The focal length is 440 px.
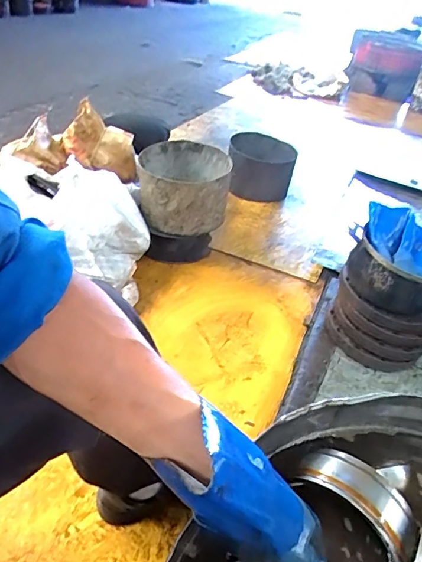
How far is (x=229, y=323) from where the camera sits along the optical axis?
4.005 ft

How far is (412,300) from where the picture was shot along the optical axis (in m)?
0.988

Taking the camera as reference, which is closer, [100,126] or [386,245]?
[386,245]

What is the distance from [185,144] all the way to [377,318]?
2.591 ft

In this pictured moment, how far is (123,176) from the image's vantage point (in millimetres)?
1378

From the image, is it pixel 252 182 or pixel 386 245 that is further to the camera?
pixel 252 182

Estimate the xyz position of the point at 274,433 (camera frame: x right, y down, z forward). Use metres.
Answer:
(0.075, 0.180, 0.519)

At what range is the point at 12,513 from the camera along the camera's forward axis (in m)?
0.774

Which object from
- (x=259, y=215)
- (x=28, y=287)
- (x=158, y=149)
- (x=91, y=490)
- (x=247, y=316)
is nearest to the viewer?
(x=28, y=287)

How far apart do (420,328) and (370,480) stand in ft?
2.144

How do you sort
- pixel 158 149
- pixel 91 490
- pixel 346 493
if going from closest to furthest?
pixel 346 493, pixel 91 490, pixel 158 149

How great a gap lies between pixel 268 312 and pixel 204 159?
528 millimetres

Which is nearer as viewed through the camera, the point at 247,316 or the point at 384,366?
the point at 384,366

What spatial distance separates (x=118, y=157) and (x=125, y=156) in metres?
0.023

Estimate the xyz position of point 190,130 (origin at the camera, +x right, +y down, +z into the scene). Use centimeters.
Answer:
(-10.8, -79.4, 231.1)

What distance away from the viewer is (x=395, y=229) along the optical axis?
1.083 m

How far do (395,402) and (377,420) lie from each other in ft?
0.112

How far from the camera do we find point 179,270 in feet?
4.539

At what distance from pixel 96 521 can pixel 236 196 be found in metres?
1.296

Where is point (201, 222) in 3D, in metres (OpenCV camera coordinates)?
(-0.028, -0.176, 1.323)

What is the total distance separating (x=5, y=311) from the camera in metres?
0.326

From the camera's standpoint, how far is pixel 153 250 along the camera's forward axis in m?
1.436

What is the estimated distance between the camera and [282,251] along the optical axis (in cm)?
152.7
